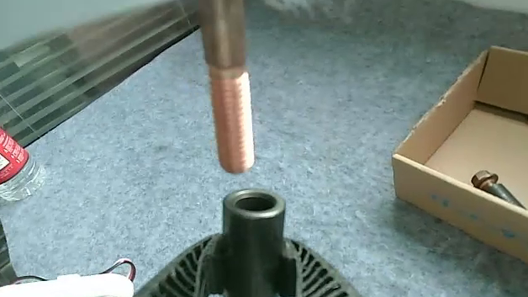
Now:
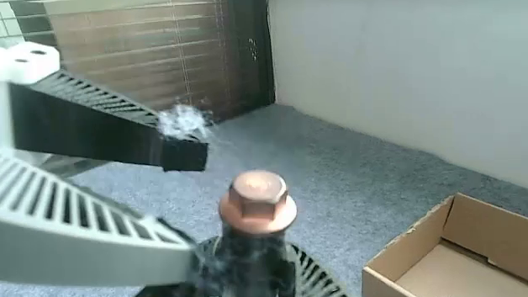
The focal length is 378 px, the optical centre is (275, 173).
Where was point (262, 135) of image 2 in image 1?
[264, 20]
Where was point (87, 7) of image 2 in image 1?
out of view
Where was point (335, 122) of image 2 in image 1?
out of view
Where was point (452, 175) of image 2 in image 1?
[485, 22]
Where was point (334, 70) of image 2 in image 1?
out of view
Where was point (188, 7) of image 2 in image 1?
out of view
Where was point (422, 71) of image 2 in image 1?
out of view
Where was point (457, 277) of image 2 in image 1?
[495, 142]
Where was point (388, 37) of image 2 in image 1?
out of view
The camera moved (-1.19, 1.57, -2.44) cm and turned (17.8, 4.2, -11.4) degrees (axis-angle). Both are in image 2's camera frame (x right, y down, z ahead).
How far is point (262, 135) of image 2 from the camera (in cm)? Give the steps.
Match in image 1: (264, 20)
Lens distortion: small
With the camera's turn undone = (264, 20) rotated by (-17.8, -4.2, 11.4) degrees = (255, 142)
Disparity in x = 255 - 262 = -7 px, too small to triangulate
Estimated depth ≈ 70.4 cm
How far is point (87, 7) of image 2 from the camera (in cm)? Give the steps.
Match in image 1: out of view, so can't triangulate
Estimated depth ≈ 59.0 cm
